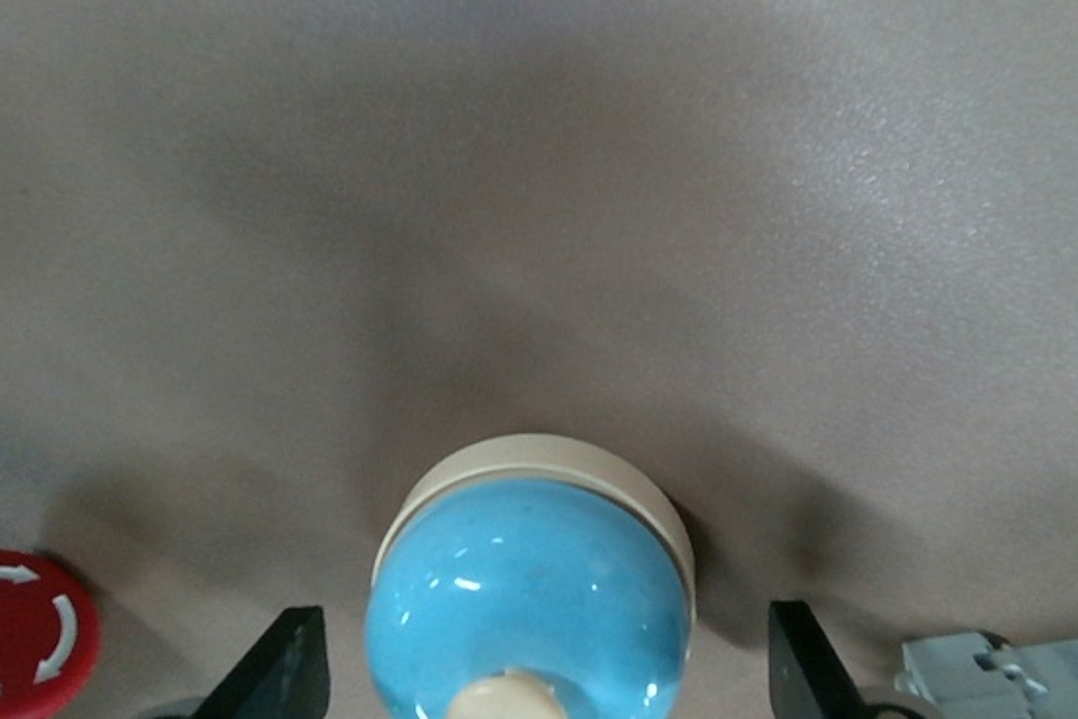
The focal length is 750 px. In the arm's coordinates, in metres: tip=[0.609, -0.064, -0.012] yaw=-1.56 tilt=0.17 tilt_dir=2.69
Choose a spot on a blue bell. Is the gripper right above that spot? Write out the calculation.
Blue bell: at (529, 634)
Spot straight below the gripper: (547, 616)
Offset right in the picture ≈ 0.003 m
Offset up in the picture ≈ 0.027 m (measured in the arm's xy plane; from this camera angle, the point appears below the landing spot)
Picture right, in the arm's axes = (cos(yaw), sin(yaw)) = (cos(-1.56), sin(-1.56)) = (0.011, -1.000)
Picture up, in the arm's axes = (-sin(yaw), cos(yaw)) = (1.000, 0.011)
Move = offset right * picture right + offset up * picture up = 0.003 * (0.011, -1.000) + 0.027 * (1.000, 0.011) = (0.027, -0.003) m
Target = tip + move = (0.609, -0.064) + (0.027, -0.003) = (0.636, -0.067) m
Length of the move = sqrt(0.027^2 + (-0.003)^2) = 0.027 m
Lined up (within 0.02 m)? 0.027 >= 0.02, so no
